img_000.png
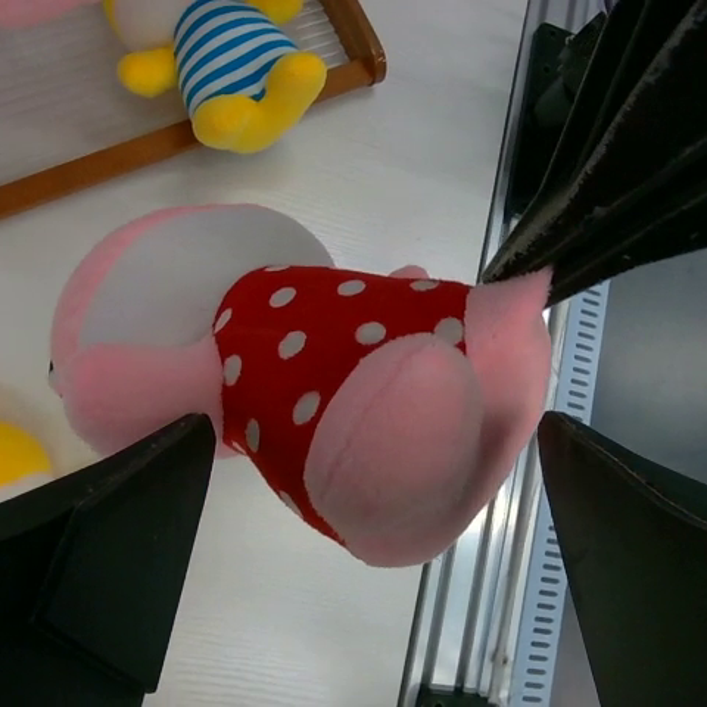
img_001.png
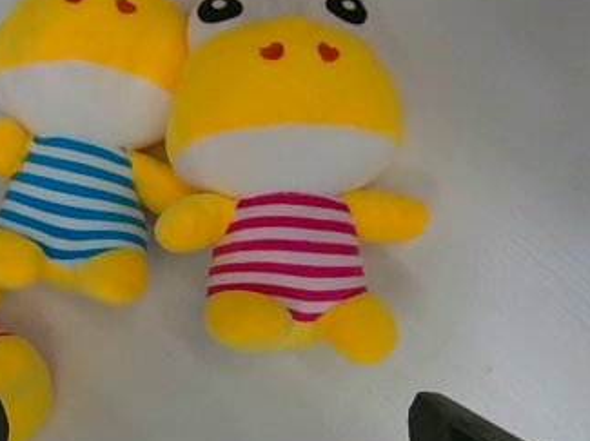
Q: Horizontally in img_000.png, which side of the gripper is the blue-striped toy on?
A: left
